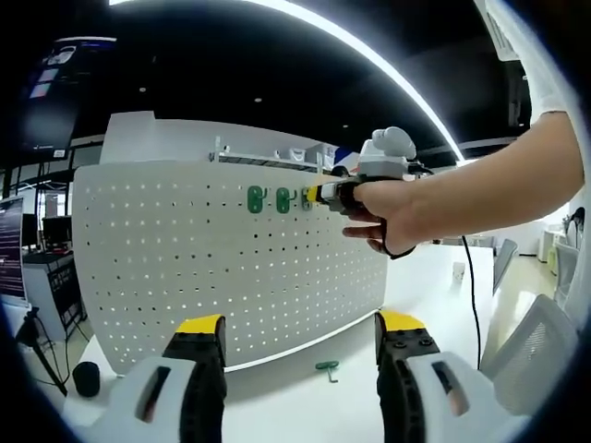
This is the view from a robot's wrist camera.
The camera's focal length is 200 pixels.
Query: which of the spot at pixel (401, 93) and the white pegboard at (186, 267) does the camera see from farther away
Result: the spot at pixel (401, 93)
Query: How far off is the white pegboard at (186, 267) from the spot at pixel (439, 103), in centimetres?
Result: 377.1 cm
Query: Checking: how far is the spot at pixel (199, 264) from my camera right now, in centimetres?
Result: 26.0 cm
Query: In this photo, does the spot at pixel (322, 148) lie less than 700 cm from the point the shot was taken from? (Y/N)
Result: Y
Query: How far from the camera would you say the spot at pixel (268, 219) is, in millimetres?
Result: 320 mm
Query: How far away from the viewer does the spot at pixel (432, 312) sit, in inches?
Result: 17.3 in
